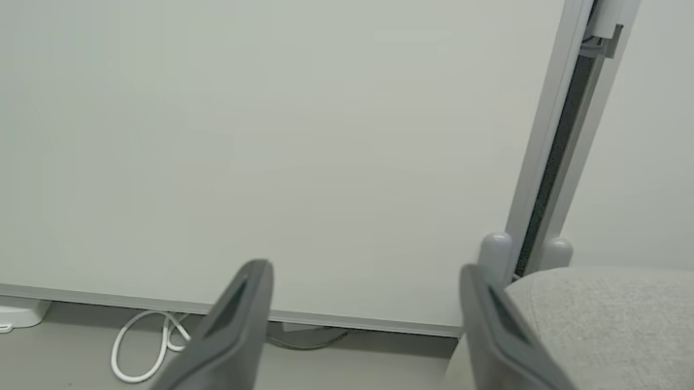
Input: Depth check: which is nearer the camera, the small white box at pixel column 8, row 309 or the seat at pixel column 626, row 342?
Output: The seat.
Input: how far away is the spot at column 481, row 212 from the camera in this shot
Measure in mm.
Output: About 615 mm.
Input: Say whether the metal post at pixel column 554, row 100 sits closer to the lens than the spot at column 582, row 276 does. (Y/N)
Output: N.
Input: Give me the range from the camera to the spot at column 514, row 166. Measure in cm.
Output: About 58.8 cm.
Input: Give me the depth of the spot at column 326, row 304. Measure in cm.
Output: About 68.5 cm.
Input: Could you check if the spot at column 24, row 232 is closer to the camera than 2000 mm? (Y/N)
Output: Y.
